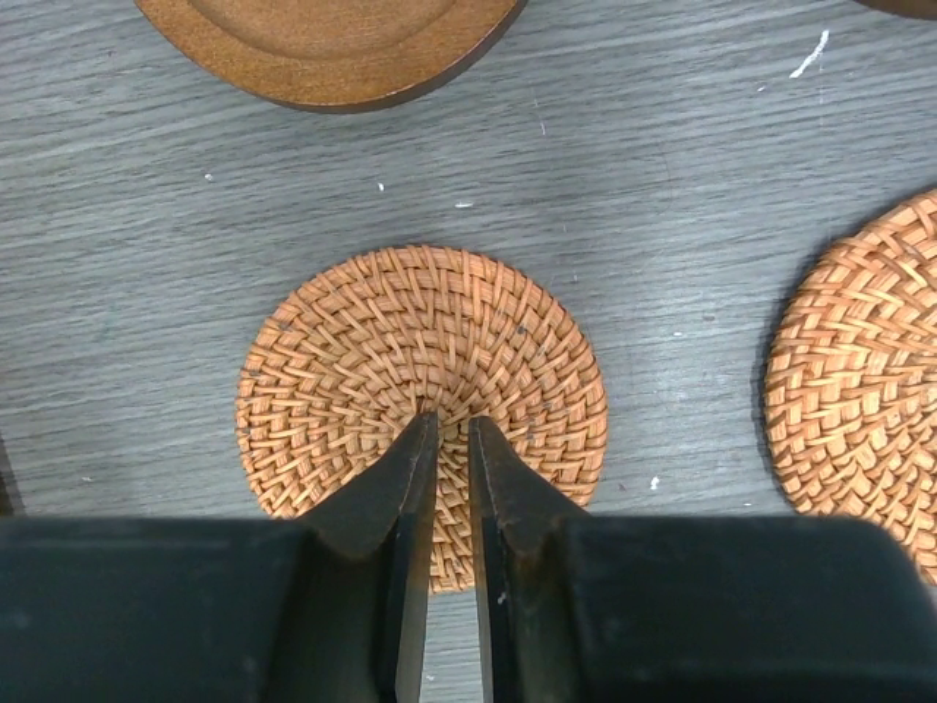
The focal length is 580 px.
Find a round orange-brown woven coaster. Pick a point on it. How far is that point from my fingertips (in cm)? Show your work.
Where the fingertips would meet: at (452, 427), depth ≈ 14.9 cm
Round orange-brown woven coaster: at (396, 336), depth ≈ 14.7 cm
Forward = object depth − fingertip depth = 14.7 − 14.9 = -0.2 cm
Right of the fingertips ≈ -1.4 cm
Down from the fingertips ≈ -2.3 cm
Distance = √(forward² + right² + down²) = √((-0.2)² + (-1.4)² + (-2.3)²) = 2.7 cm
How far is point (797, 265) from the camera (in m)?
0.14
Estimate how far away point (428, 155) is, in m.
0.14
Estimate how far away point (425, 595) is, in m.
0.12
